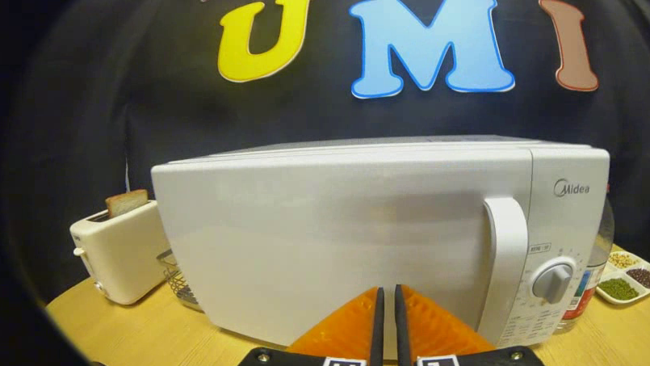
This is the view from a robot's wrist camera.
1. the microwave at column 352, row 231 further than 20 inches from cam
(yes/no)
no
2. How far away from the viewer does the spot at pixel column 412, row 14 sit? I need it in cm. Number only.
45.0
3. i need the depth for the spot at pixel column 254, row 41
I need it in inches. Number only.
22.9
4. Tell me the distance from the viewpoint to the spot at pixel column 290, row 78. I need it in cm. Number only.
57.0
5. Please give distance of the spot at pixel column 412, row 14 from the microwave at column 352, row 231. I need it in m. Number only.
0.566
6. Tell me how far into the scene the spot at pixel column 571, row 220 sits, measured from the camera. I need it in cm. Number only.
12.4
